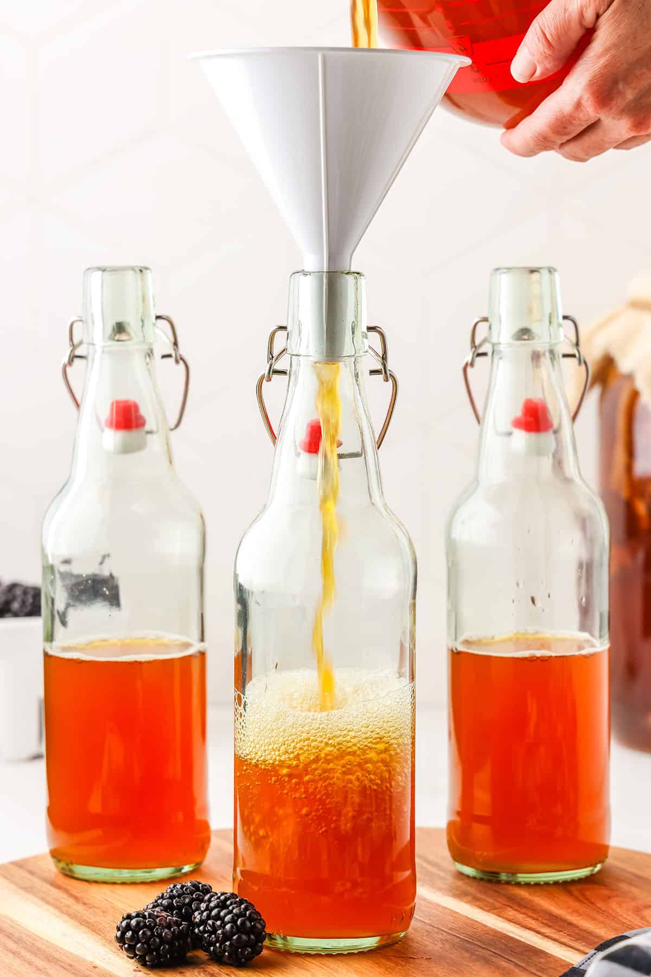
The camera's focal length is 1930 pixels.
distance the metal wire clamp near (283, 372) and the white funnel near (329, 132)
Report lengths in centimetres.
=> Around 10.7 centimetres, point to point.
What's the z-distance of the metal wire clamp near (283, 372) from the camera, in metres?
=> I'd say 0.781 metres.
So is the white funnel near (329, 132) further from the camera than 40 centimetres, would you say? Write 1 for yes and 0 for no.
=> 1
